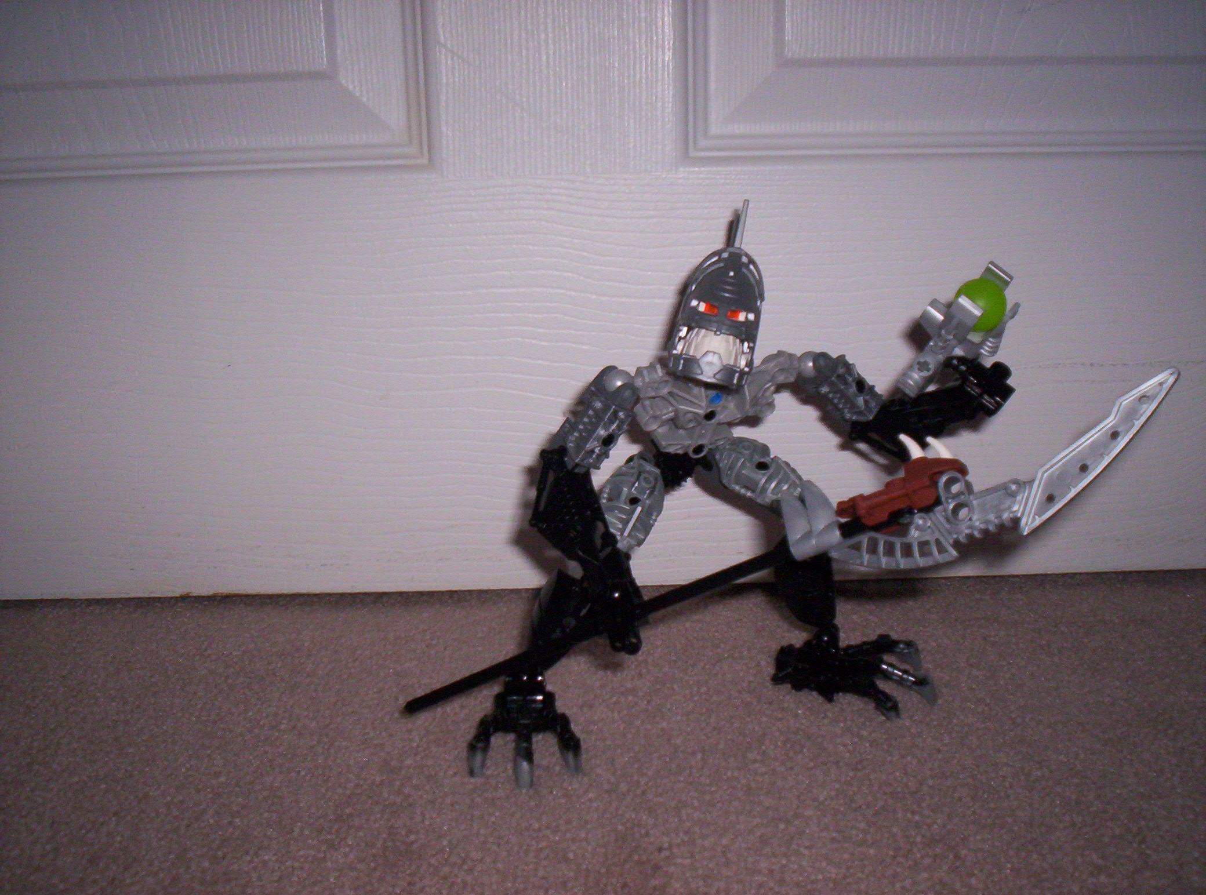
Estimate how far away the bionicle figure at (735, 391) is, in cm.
42.3
